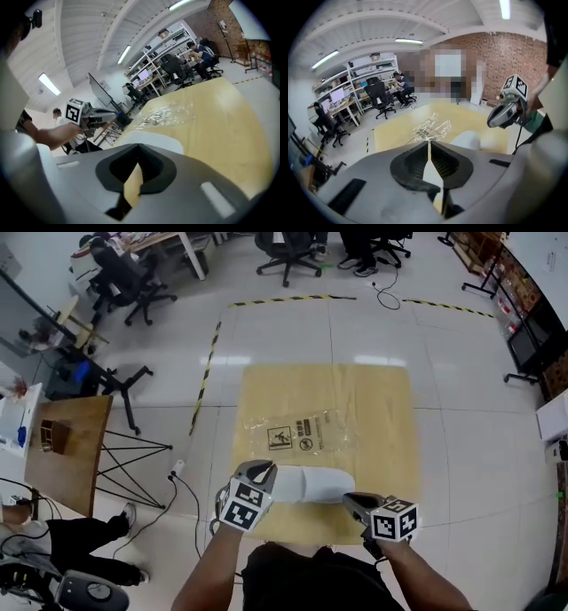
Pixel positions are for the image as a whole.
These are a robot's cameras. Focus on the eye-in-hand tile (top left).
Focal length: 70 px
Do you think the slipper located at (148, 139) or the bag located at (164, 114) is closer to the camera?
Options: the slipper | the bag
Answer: the slipper
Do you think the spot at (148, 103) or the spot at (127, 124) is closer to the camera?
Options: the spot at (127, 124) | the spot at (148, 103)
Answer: the spot at (148, 103)
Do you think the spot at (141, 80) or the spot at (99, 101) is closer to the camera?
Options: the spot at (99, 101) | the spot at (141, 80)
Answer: the spot at (99, 101)
